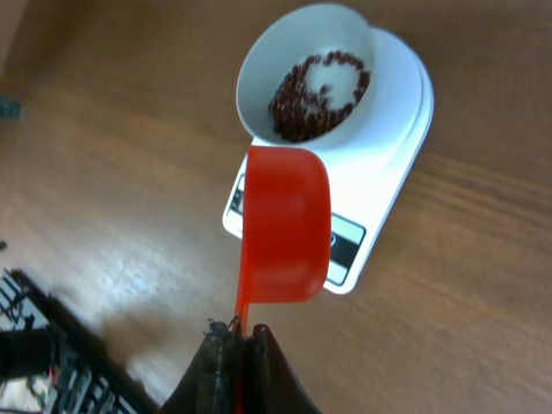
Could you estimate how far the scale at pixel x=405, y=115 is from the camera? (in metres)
0.302 m
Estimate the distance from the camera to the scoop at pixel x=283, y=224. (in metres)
0.115 m
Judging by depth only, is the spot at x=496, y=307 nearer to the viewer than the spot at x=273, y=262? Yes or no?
No
